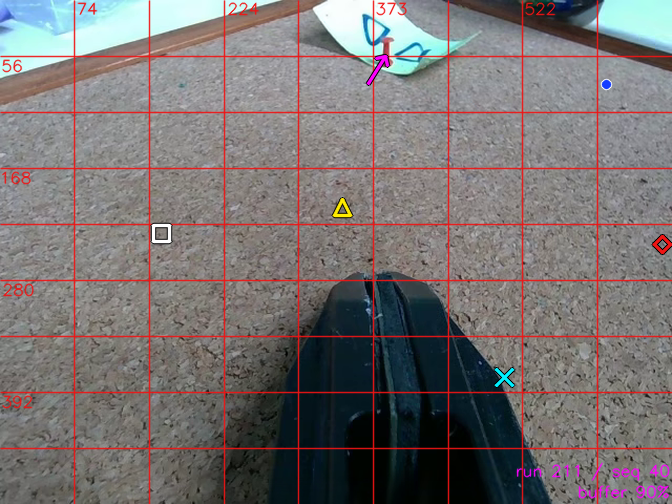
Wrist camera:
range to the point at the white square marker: 12.3cm
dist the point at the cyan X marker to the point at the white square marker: 10.2cm
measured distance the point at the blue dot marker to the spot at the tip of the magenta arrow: 11.1cm
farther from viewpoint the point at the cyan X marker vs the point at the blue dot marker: the point at the blue dot marker
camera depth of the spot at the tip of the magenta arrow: 21.1cm
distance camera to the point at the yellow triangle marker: 13.4cm
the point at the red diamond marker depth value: 13.0cm
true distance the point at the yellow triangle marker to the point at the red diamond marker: 10.2cm
